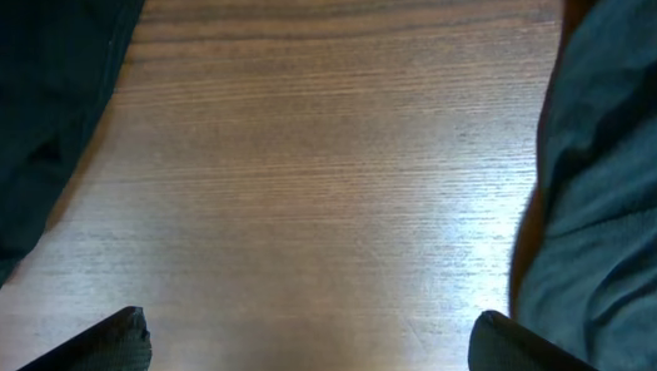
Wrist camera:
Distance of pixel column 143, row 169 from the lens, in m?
0.234 meters.
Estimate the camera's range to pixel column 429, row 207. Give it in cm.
23.6 centimeters.
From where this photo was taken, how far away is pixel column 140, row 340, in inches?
3.6 inches.
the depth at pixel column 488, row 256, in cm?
24.9 centimeters.
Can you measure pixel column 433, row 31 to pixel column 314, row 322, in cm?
19.6 centimeters.
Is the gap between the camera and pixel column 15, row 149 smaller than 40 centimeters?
Yes.
